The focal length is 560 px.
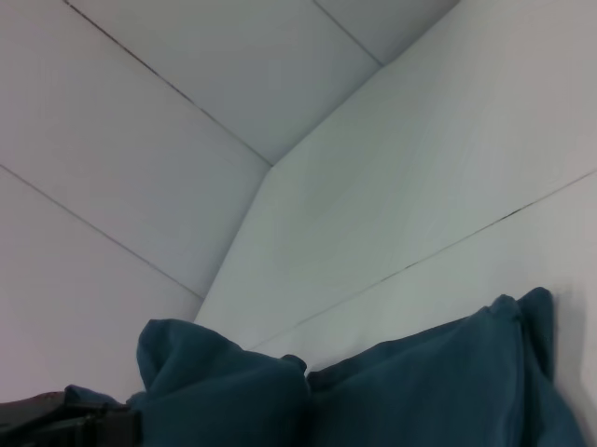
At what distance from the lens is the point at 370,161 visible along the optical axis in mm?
809

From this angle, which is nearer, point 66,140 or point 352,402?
point 352,402

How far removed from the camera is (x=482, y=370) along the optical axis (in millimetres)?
368

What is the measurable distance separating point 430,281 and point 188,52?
2.788 ft

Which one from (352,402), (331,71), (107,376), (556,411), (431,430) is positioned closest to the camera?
(556,411)

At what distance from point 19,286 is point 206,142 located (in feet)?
1.64

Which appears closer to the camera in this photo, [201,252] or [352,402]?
[352,402]

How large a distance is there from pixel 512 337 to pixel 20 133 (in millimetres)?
950

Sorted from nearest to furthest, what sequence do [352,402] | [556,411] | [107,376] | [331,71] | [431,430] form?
1. [556,411]
2. [431,430]
3. [352,402]
4. [107,376]
5. [331,71]

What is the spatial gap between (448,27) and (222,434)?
74.7 centimetres

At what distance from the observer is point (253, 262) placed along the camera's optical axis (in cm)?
98.7

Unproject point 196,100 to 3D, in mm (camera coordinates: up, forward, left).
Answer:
(277, 1242, 236)

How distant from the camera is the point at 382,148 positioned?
80.2 centimetres

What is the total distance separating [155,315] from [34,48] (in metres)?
0.56

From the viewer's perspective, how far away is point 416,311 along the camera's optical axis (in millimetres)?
479

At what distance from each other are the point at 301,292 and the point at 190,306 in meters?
0.44

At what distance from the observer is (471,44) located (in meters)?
0.77

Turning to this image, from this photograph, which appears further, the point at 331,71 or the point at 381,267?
the point at 331,71

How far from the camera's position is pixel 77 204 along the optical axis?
3.418 feet

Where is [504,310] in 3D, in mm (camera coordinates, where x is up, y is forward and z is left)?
(-57, 386, -136)

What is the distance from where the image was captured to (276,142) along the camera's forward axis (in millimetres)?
1281

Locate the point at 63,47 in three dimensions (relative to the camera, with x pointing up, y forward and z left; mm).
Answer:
(352, 1119, 470)

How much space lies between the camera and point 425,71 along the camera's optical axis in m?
0.86
